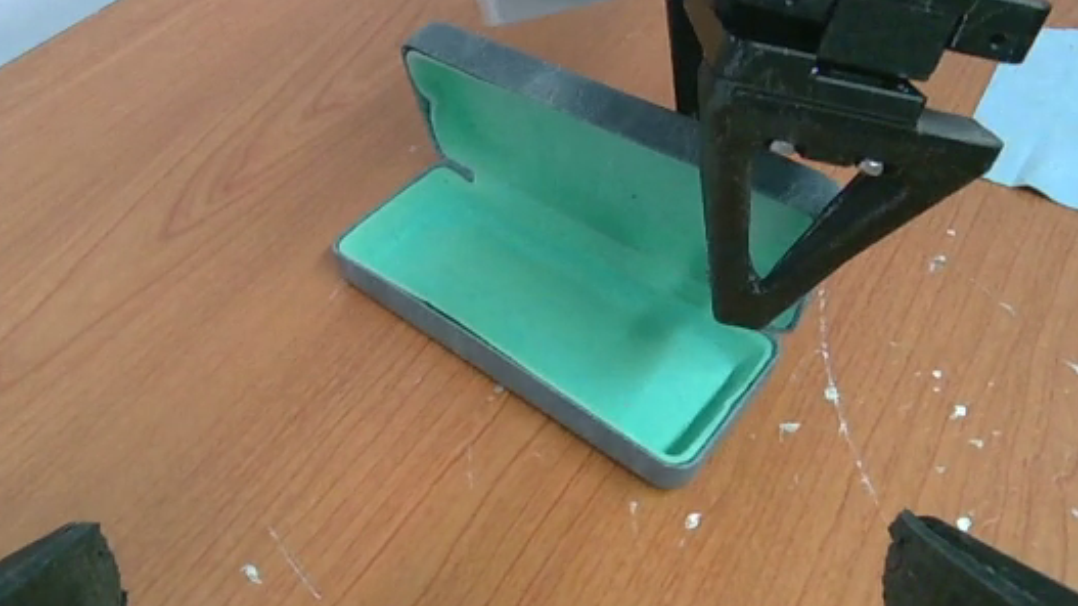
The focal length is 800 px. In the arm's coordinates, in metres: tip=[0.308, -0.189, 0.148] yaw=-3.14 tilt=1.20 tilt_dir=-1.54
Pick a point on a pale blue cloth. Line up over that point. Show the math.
Pale blue cloth: pixel (1068, 111)
Spot straight below the gripper: below the image
Offset right in the image ≈ 0.251 m
Offset up in the image ≈ 0.268 m
Image right, in the arm's axes = (cos(yaw), sin(yaw)) = (cos(-3.14), sin(-3.14)) = (-1.000, -0.002)
Image up, in the arm's axes = (-sin(yaw), cos(yaw)) = (0.002, -1.000)
Move = offset right × image right + offset up × image up = 0.251 × (-1.000, -0.002) + 0.268 × (0.002, -1.000) = (-0.250, -0.269) m
New position = tip + move = (0.308, -0.189) + (-0.250, -0.269) = (0.058, -0.458) m
Length of the move = √((-0.250)² + (-0.269)²) = 0.367 m
Lined up to begin with (within 0.02 m)? 0.367 ≥ 0.02, so no
